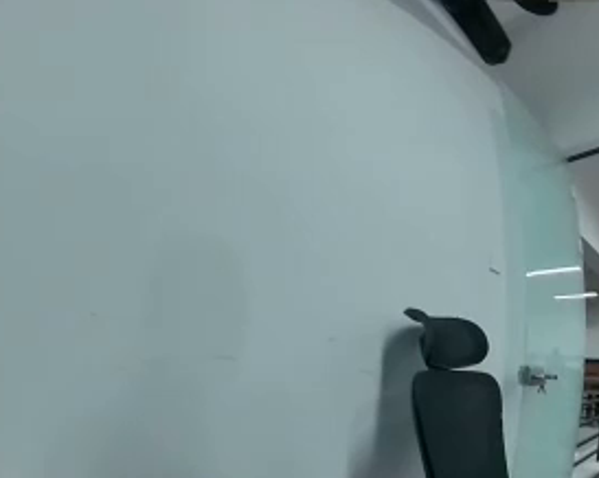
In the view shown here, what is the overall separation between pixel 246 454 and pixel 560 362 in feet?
5.16

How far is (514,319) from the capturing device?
4.062 ft

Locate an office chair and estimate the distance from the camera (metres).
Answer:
(461, 441), 0.680 metres

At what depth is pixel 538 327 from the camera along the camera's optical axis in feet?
4.16

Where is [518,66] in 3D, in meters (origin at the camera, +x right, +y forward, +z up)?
(1.581, 2.245, 1.361)

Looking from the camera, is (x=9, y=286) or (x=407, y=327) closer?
(x=9, y=286)

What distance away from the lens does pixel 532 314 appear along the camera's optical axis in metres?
1.26

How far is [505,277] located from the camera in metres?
1.28

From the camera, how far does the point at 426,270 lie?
1.04 metres

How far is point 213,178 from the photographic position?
77.7 centimetres

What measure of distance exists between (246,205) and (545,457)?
5.425 ft

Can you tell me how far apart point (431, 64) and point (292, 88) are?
0.79 meters

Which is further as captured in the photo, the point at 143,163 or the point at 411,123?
the point at 411,123

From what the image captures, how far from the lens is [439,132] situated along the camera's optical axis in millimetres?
1281

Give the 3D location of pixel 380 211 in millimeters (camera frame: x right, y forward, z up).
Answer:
(240, 1005, 86)

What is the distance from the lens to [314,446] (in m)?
0.70

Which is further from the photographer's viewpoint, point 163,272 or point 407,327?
point 407,327

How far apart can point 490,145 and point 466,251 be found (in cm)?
62.8
